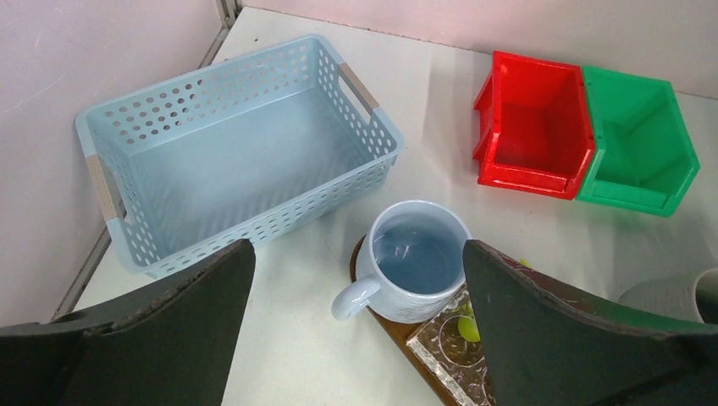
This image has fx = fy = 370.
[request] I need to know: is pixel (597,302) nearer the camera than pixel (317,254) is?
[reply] yes
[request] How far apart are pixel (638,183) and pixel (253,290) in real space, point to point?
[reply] 51.7 cm
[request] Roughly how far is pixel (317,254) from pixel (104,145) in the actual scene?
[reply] 26.3 cm
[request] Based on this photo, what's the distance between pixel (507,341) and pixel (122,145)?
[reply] 48.2 cm
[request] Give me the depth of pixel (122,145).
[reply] 43.7 cm
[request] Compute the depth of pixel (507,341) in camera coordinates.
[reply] 10.5 cm
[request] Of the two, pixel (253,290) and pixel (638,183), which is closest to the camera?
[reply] pixel (253,290)
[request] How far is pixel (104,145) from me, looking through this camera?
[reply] 39.6 cm
